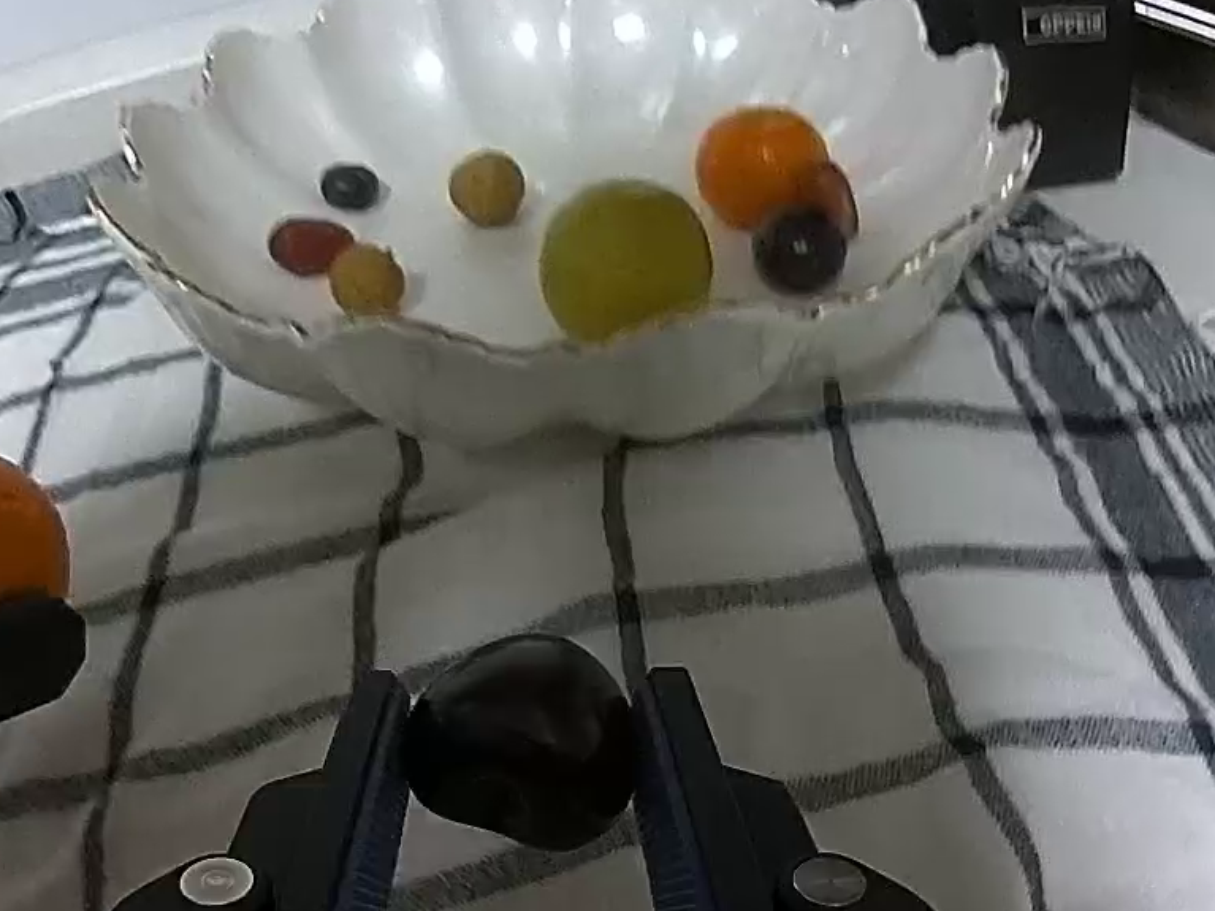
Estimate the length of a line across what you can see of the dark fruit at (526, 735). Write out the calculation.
Actual size ~ 2.5 cm
Opposite edges: (494, 831), (560, 639)
Size in pixels = sqrt((560 - 494)**2 + (831 - 639)**2) = 203 px
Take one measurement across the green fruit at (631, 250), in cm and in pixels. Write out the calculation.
Actual size ~ 4.6 cm
Opposite edges: (540, 282), (702, 227)
Size in pixels = sqrt((702 - 540)**2 + (282 - 227)**2) = 171 px
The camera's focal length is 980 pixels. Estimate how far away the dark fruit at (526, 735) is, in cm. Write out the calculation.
Distance = focal length * actual size / size in pixels = 980 * 2.5 / 203 = 12.1 cm
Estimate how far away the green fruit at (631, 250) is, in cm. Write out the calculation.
Distance = focal length * actual size / size in pixels = 980 * 4.6 / 171 = 26.4 cm
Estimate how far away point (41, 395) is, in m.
0.30
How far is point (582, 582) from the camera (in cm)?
22.2
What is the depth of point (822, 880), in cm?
7.7
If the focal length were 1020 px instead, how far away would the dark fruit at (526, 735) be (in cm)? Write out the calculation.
Distance = focal length * actual size / size in pixels = 1020 * 2.5 / 203 = 12.6 cm
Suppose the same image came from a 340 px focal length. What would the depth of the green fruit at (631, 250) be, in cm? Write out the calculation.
Distance = focal length * actual size / size in pixels = 340 * 4.6 / 171 = 9.1 cm
